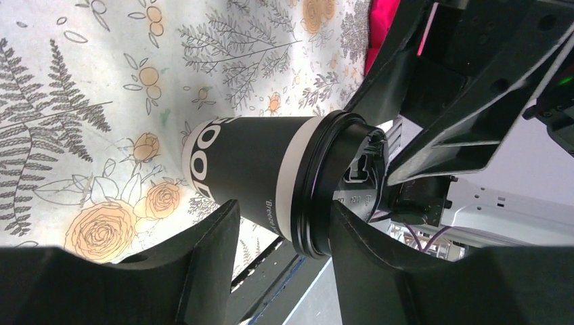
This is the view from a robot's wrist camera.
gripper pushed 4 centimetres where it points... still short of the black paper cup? No
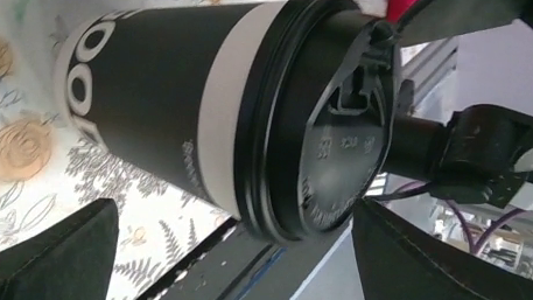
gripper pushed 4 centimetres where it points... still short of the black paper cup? No
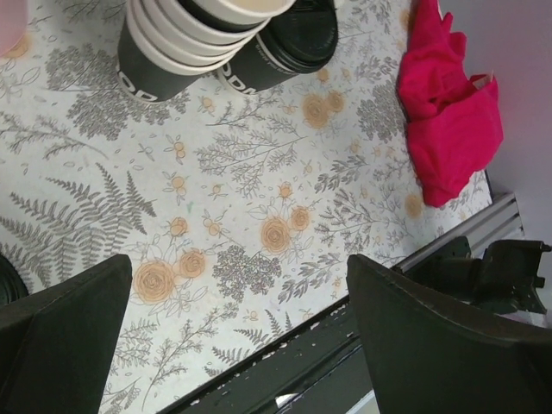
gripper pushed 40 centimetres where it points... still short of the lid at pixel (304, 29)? No
